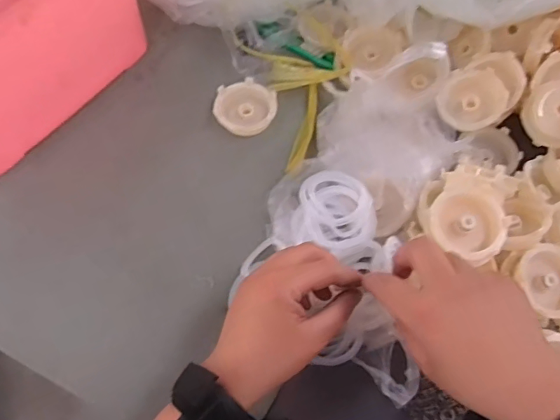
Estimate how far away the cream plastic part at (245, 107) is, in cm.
47.1
